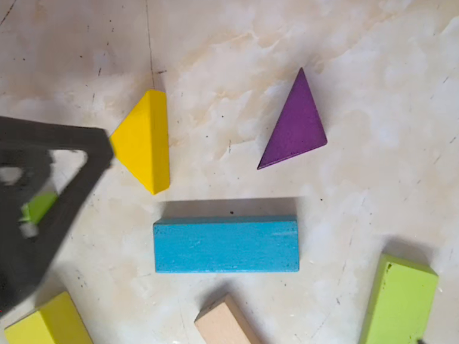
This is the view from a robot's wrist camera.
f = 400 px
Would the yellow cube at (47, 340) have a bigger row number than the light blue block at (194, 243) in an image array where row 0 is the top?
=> yes
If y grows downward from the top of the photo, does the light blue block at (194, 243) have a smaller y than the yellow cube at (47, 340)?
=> yes
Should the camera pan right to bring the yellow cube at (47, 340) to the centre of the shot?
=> no
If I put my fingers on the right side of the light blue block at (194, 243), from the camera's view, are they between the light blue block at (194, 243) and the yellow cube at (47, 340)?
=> no
